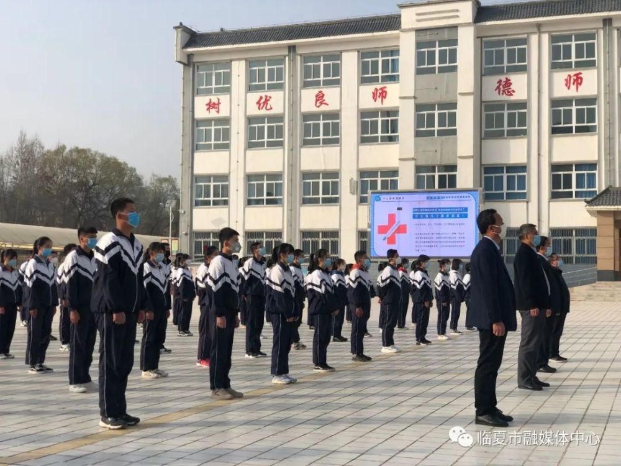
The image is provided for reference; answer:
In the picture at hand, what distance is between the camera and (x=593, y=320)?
21562mm

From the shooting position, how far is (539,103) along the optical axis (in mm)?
37188

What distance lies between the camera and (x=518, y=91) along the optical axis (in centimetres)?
3744

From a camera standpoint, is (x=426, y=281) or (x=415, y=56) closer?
(x=426, y=281)

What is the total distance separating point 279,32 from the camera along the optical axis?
41250mm

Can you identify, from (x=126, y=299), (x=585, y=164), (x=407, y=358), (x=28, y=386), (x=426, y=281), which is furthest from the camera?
(x=585, y=164)

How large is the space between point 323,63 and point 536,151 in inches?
446

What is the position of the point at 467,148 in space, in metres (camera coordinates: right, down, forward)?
(7.24, -3.90, 37.25)

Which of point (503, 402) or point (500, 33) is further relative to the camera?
point (500, 33)

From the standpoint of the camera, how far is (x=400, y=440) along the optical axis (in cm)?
636

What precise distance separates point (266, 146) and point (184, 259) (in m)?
24.9

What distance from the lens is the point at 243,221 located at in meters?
41.7

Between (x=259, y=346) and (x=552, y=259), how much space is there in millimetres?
4955

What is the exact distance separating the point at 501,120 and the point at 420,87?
408 cm

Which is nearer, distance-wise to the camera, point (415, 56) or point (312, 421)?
point (312, 421)

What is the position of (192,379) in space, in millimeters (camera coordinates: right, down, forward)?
(-1447, 1806, 9961)

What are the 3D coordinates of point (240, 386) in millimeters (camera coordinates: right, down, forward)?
(-813, 1774, 9352)

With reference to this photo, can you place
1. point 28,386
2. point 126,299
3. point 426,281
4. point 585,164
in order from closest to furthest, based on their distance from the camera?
point 126,299
point 28,386
point 426,281
point 585,164

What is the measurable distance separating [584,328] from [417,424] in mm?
12497

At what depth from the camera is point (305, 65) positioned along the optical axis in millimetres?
40906

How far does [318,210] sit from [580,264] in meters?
12.7

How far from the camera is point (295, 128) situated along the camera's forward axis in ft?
134

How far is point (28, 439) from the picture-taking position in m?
6.37
